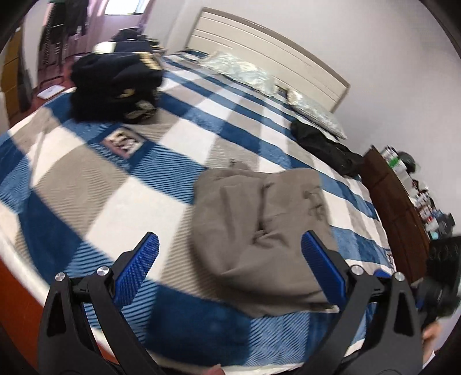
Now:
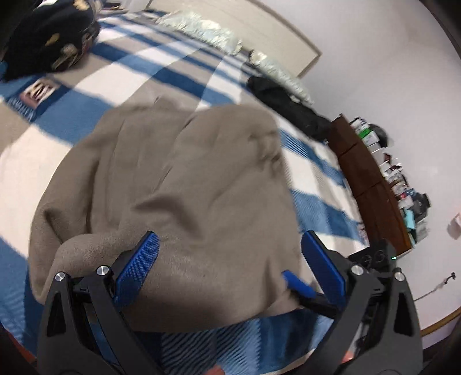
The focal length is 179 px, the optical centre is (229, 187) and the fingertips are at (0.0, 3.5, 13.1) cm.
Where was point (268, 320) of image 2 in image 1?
[315, 317]
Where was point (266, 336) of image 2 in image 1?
[312, 329]
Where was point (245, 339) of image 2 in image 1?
[300, 329]
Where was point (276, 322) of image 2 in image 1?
[319, 320]
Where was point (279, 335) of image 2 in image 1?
[320, 330]
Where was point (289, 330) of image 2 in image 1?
[327, 327]
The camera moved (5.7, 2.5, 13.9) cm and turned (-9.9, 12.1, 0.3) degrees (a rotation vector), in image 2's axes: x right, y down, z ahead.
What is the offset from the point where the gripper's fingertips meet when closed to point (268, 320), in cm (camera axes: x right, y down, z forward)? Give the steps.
Match in image 1: (315, 317)
Lens distortion: too large to triangulate
Estimated depth ≈ 22.0 cm
Right of the camera ≈ 6.2 cm
Down from the camera ≈ 21.0 cm
Offset = (right, down, depth) − fingertips = (6.2, 21.0, 22.0) − (0.0, 3.5, 13.1) = (6.2, 17.5, 8.9) cm
Would closing now pinch that exact spot? no
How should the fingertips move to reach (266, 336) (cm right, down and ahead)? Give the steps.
Match in image 1: (312, 329)
Lens distortion: too large to triangulate
Estimated depth ≈ 20.1 cm
Right of the camera ≈ 5.8 cm
Down from the camera ≈ 23.1 cm
Offset = (right, down, depth) − fingertips = (5.8, 23.1, 20.1) − (0.0, 3.5, 13.1) = (5.8, 19.6, 7.0) cm
Would closing now pinch that exact spot? no
